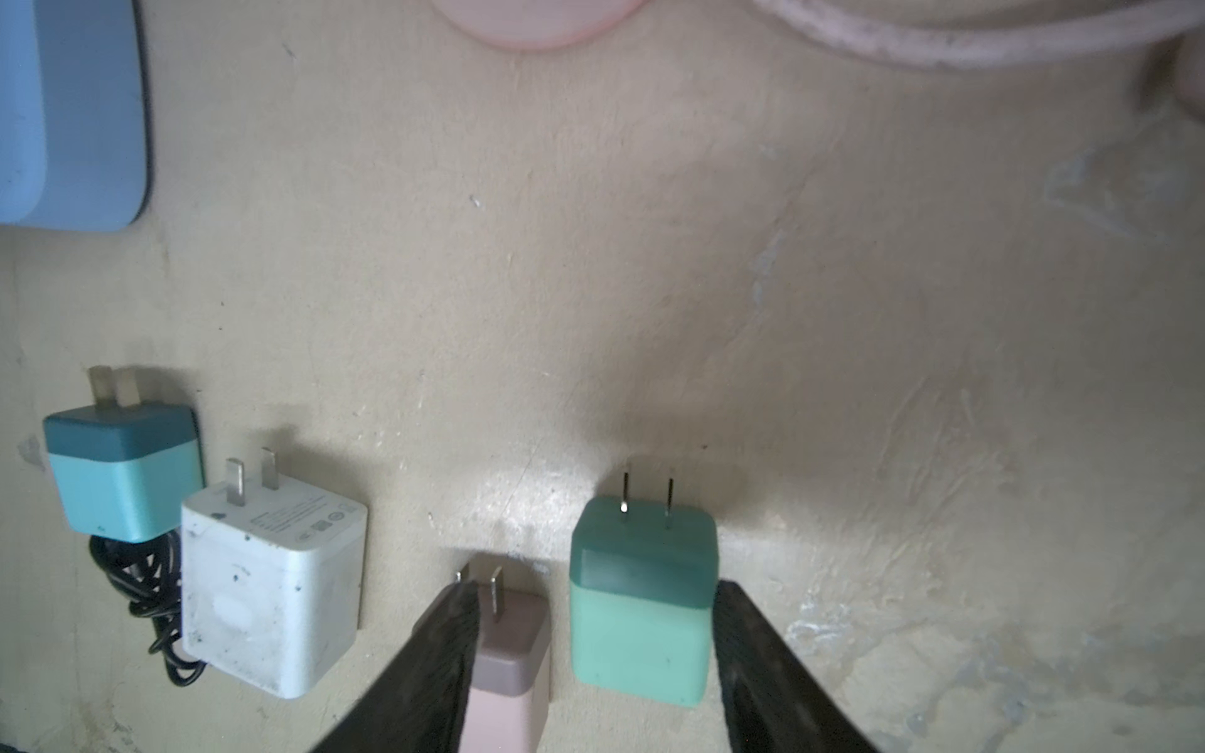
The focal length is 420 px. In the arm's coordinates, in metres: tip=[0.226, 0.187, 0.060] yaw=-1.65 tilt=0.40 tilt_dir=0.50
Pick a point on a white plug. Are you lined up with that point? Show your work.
White plug: pixel (270, 534)
Spot straight below the gripper: (616, 559)
Gap right in the picture ≈ -0.115 m
Gap up in the picture ≈ -0.005 m (measured parallel to the ground, though from here the point appears above the landing spot)
Picture right, in the arm's axes = (cos(yaw), sin(yaw)) = (cos(-1.65), sin(-1.65)) = (-0.079, -0.997)
Picture up, in the arm's axes = (-sin(yaw), cos(yaw)) = (0.997, -0.079)
Move = gap right * picture right + gap up * picture up = -0.115 * (-0.079, -0.997) + (-0.005) * (0.997, -0.079) = (0.004, 0.115) m
Goal = tip + move = (0.226, 0.187) + (0.004, 0.115) = (0.230, 0.302) m
Length of the move = sqrt(0.004^2 + 0.115^2) = 0.115 m
Lined up (within 0.02 m)? 0.115 >= 0.02, so no
